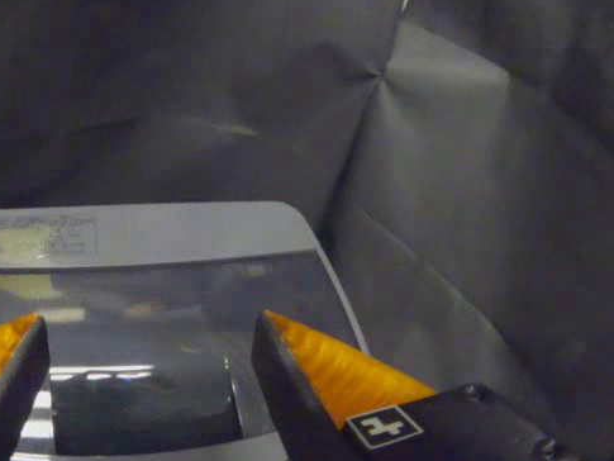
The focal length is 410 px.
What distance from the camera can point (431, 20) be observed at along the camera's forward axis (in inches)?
21.94

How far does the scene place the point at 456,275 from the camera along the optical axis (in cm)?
66.6

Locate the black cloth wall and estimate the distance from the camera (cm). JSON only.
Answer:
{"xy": [100, 58], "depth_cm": 50.3}

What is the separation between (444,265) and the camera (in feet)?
2.229

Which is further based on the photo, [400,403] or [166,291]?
[166,291]

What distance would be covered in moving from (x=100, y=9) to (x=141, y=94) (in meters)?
0.188

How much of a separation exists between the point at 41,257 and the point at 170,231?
108 mm

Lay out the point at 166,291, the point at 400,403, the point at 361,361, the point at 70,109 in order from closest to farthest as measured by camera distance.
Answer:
the point at 400,403 → the point at 361,361 → the point at 166,291 → the point at 70,109

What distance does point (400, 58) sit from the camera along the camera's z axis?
0.628 m

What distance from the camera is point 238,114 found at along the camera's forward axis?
67.6 centimetres

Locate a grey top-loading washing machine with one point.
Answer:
(138, 413)

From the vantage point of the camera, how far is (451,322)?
0.683 m

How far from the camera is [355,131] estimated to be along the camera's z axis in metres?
0.730

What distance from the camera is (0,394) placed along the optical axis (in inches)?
3.16

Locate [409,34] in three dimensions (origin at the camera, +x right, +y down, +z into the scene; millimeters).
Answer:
(199, -350, 596)

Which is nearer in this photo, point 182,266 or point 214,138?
point 182,266

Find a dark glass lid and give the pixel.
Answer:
(132, 337)

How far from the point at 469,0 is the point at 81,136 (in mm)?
704

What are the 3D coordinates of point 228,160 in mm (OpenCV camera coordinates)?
(-144, -149, 738)

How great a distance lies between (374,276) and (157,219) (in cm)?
56.8
